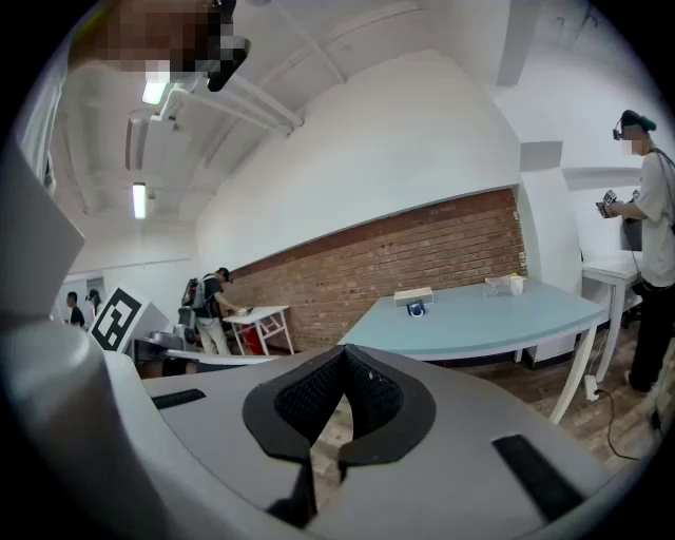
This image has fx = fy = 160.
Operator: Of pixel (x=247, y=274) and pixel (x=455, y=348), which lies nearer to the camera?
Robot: pixel (x=455, y=348)
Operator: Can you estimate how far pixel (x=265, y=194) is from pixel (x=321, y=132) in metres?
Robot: 0.98 m
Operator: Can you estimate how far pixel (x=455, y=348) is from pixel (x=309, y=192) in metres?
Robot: 1.60 m
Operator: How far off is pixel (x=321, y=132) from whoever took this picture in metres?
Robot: 1.31 m
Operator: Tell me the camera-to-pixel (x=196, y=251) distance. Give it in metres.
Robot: 3.22 m
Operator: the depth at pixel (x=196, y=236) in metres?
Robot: 3.21 m
